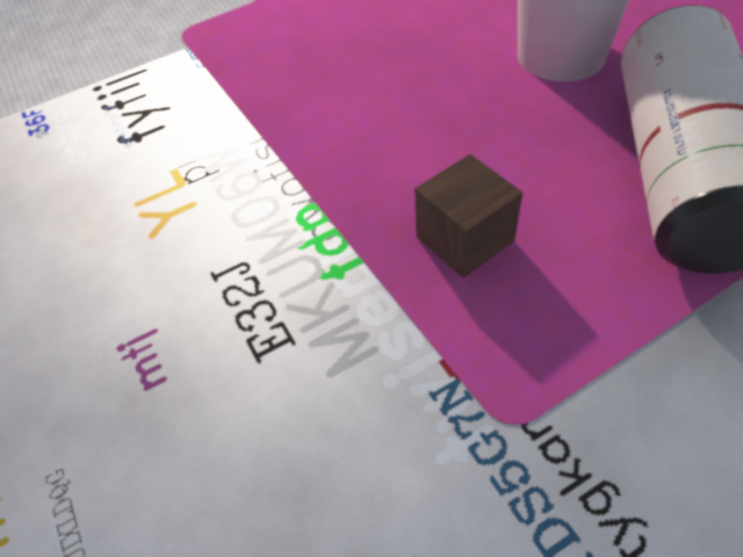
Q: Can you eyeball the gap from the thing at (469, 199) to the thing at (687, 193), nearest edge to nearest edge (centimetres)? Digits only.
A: 5.5
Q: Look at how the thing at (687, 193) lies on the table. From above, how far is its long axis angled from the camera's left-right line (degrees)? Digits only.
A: 83
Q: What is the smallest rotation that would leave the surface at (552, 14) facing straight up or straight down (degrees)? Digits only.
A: 84
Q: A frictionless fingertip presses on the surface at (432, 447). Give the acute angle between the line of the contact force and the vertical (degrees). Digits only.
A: 0
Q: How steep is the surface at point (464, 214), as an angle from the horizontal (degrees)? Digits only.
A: 0
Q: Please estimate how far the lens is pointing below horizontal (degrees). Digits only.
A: 53
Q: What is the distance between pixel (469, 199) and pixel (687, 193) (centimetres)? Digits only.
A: 8.5
